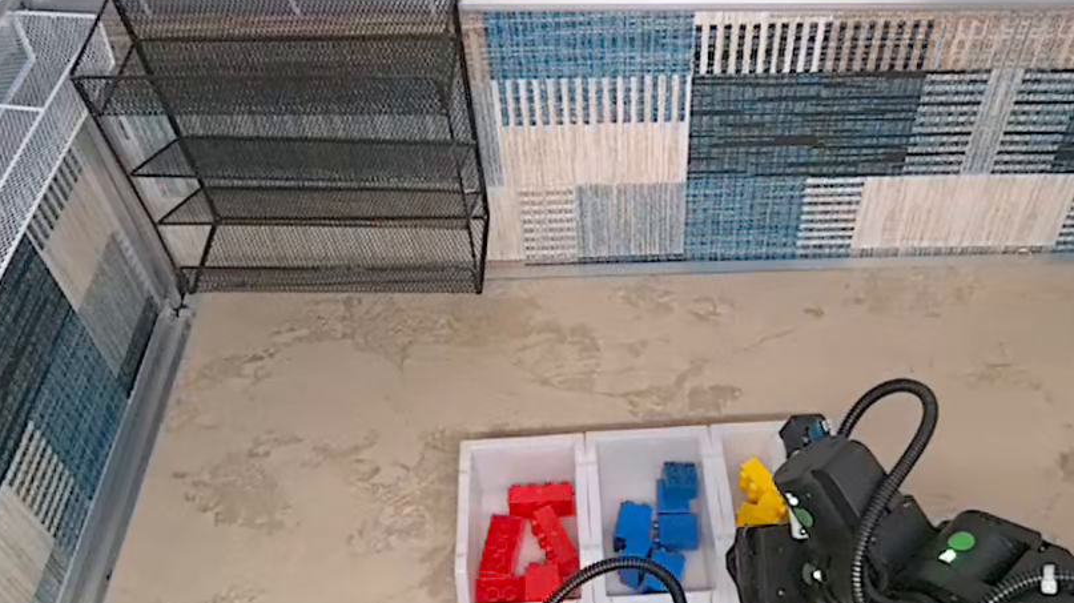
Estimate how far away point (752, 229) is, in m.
1.234
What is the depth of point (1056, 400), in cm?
110.3
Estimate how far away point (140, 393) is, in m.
1.183
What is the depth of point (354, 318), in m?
1.186
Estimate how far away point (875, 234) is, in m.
1.247
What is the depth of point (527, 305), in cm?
119.9
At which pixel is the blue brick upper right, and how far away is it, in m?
(632, 538), 0.950 m
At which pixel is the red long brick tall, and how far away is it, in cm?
(498, 582), 94.2 cm
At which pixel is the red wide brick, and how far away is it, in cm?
(526, 499), 99.4 cm
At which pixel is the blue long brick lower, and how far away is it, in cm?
(678, 527), 99.5 cm
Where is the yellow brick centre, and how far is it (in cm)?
(760, 494), 98.3 cm
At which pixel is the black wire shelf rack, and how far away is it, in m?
(278, 141), 1.118 m
